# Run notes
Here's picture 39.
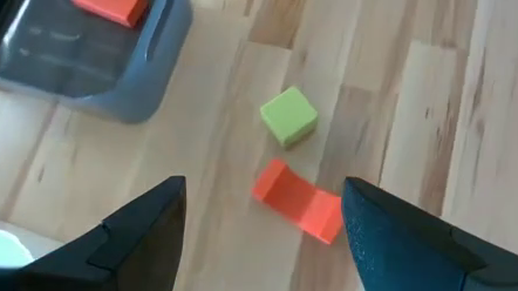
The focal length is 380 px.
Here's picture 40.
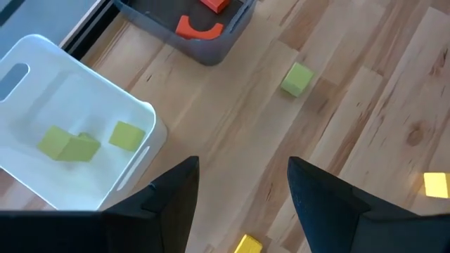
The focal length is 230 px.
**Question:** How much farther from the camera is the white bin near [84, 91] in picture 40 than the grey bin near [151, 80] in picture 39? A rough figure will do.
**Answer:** 54 millimetres.

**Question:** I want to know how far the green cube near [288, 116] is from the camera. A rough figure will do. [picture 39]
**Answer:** 266 millimetres.

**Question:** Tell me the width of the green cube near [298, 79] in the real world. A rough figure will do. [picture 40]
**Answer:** 31 millimetres.

